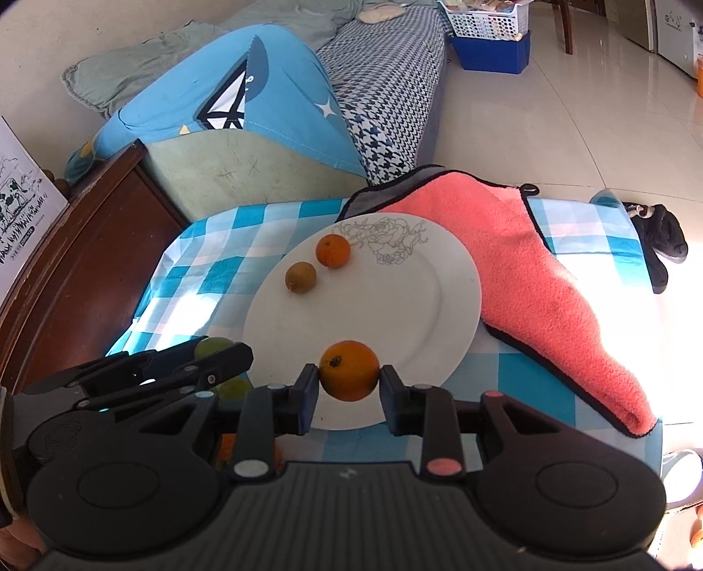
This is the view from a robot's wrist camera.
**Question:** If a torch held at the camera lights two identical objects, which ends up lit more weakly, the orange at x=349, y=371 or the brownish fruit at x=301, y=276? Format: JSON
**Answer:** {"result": "the brownish fruit"}

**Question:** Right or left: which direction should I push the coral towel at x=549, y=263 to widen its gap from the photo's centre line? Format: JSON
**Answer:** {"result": "right"}

